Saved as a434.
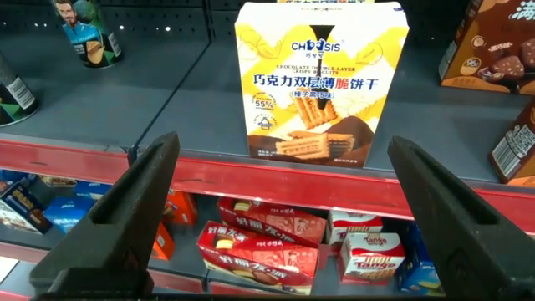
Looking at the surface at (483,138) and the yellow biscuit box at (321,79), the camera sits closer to the yellow biscuit box at (321,79).
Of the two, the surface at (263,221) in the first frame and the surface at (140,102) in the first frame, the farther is the surface at (263,221) in the first frame.
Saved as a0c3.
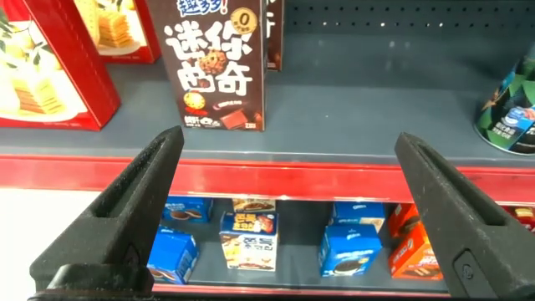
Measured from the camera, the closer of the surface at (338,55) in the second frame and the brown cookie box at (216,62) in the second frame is the brown cookie box at (216,62) in the second frame.
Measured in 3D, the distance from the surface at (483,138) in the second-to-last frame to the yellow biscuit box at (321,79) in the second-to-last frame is 21.3 cm.
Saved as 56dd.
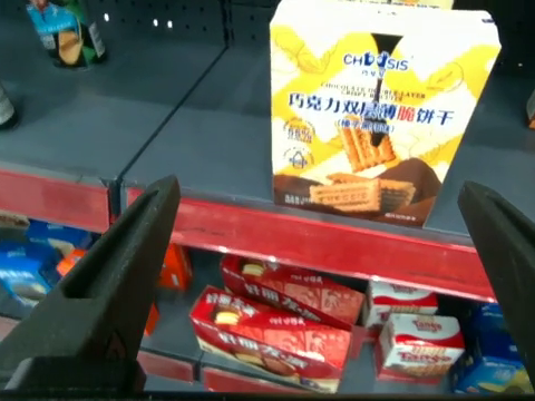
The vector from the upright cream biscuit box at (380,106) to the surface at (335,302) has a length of 39.9 cm.
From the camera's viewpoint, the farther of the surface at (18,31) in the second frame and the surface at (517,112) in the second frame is the surface at (517,112) in the second frame.
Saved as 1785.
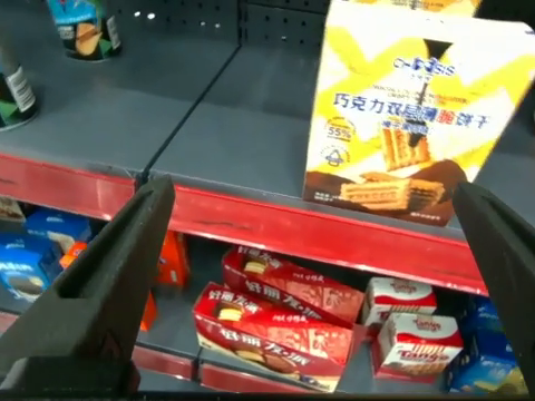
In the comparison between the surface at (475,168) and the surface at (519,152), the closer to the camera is the surface at (475,168).
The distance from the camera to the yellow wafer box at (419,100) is 20.1 cm.
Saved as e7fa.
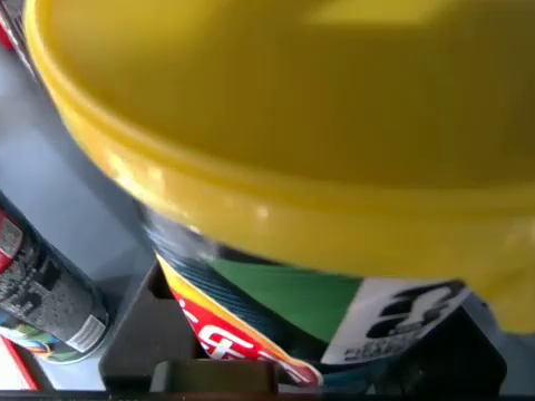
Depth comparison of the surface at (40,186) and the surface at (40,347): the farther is the surface at (40,186).
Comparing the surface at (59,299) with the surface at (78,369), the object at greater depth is the surface at (78,369).
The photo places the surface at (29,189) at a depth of 40.9 cm.
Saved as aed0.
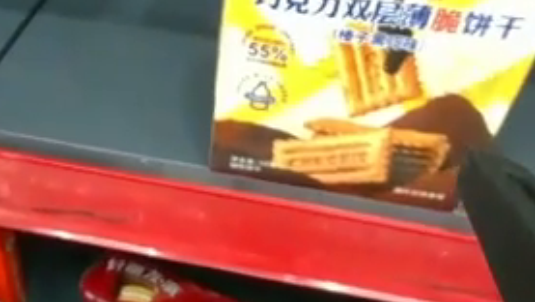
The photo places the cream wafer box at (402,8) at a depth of 22.8 cm.
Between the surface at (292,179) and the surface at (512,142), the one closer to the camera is the surface at (292,179).
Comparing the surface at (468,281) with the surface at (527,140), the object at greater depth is the surface at (527,140).
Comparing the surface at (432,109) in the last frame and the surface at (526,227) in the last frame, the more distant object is the surface at (432,109) in the last frame.
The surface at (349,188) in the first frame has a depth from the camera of 26.2 cm.
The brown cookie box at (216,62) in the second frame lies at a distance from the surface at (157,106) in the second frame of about 13.0 cm.
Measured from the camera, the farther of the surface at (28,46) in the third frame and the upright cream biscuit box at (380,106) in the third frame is the surface at (28,46) in the third frame.
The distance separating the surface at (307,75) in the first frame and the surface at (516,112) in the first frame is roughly 28.3 cm.
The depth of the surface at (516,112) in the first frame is 31.4 cm.
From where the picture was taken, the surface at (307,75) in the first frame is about 19.9 cm away.
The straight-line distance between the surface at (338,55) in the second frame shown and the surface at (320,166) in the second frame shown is 22.2 cm.
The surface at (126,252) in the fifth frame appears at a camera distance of 35.8 cm.
